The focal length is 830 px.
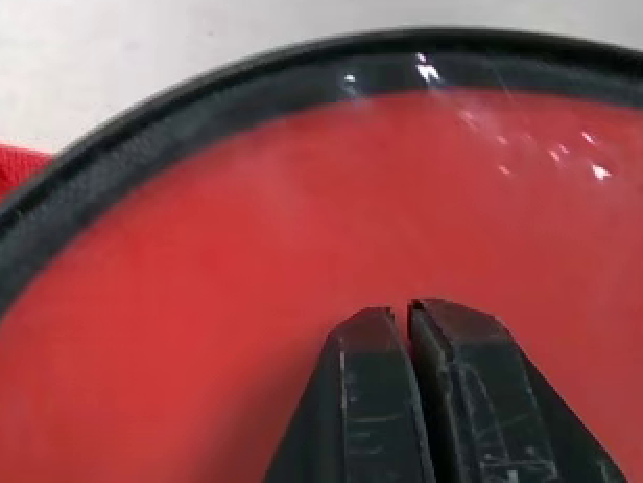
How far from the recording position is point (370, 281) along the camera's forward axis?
11.9cm

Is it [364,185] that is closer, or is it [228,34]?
[364,185]

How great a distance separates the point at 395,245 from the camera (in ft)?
0.407

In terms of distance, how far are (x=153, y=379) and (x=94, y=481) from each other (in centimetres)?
1.5

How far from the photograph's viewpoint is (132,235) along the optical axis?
119mm

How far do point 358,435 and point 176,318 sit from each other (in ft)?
0.161

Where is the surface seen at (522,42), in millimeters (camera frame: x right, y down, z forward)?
(37, -36, 151)

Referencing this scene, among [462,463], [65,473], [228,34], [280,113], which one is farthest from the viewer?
[228,34]

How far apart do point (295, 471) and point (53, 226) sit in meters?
0.065

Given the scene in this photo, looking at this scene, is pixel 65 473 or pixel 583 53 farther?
pixel 583 53

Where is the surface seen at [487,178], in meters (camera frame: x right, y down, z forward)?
(0.027, -0.010, 0.135)

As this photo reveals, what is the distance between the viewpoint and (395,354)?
7.9 cm

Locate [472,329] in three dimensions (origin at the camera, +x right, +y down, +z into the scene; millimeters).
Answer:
(15, 9, 82)

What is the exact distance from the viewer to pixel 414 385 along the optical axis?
7.5 centimetres

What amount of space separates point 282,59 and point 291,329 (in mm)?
54

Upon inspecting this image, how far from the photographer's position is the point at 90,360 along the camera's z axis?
0.351ft

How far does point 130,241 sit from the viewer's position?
0.388 ft

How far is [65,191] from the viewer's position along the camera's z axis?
0.124 meters

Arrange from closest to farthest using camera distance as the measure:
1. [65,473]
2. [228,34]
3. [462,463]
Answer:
[462,463]
[65,473]
[228,34]

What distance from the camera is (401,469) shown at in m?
0.066

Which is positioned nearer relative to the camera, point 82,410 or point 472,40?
point 82,410

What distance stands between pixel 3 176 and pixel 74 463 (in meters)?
0.063
